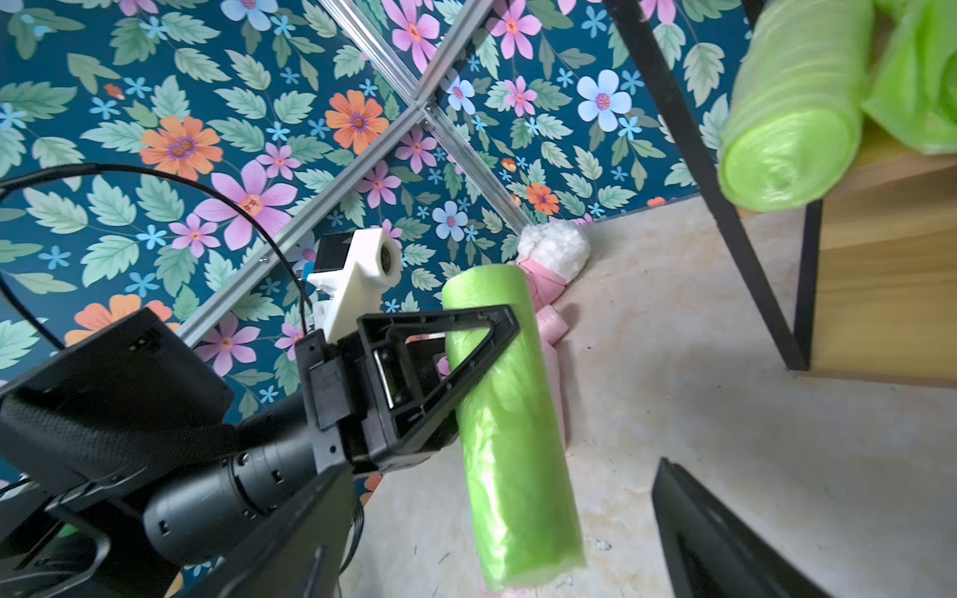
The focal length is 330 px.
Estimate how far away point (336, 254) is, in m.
0.20
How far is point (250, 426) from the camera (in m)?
0.17
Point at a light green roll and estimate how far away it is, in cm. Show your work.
Location: (516, 470)
Opposite edges: (459, 434), (556, 418)
Size in the image = √((556 - 459)² + (434 - 418)²) = 98 px
Real size ≈ 4.5 cm
Depth = focal length × real size / size in the image = 330 × 4.5 / 98 = 15.2 cm
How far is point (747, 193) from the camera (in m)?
0.16
